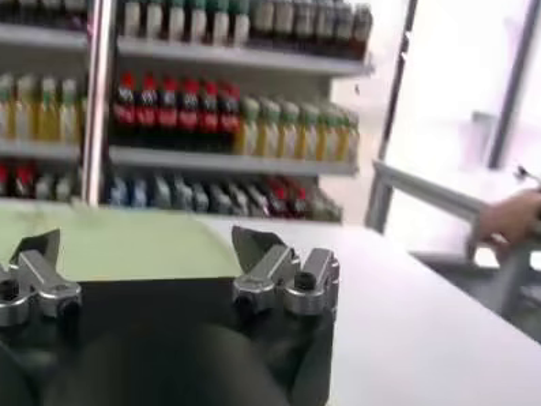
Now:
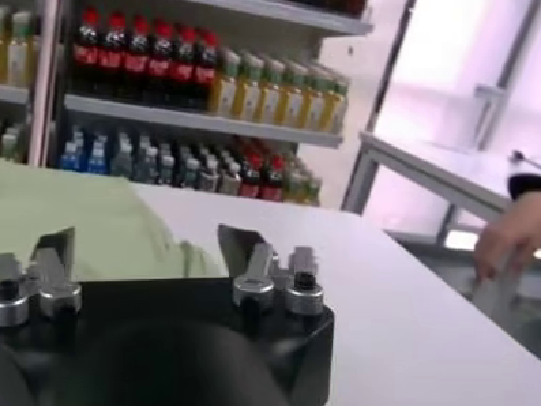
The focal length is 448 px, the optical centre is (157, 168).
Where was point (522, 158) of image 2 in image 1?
[526, 173]
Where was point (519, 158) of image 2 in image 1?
[523, 174]
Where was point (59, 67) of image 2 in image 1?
[104, 126]
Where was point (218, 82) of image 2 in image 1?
[242, 127]
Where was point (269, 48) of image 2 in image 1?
[283, 94]
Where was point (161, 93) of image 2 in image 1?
[192, 141]
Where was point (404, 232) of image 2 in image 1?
[427, 252]
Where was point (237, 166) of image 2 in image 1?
[264, 199]
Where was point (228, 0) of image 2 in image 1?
[244, 57]
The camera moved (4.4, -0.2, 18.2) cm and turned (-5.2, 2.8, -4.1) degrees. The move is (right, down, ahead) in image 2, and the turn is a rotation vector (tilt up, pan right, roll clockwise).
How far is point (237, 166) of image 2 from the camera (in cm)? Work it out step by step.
In image 1: (264, 199)
Lens distortion: small
Corrected for the turn = (264, 199) rotated by (5.2, -2.8, 4.1) degrees = (240, 165)
Disparity in x = 240 - 237 = 3 px, too small to triangulate
Estimated depth ~ 140.7 cm
